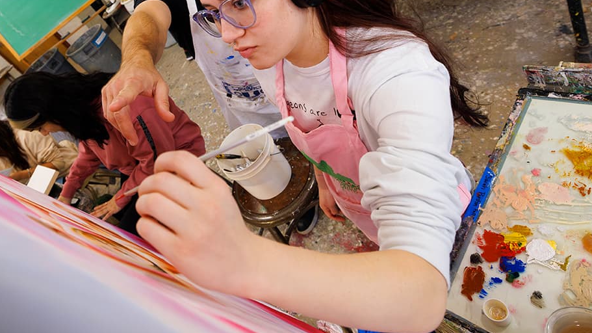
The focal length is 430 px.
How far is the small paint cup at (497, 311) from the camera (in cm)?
108.5
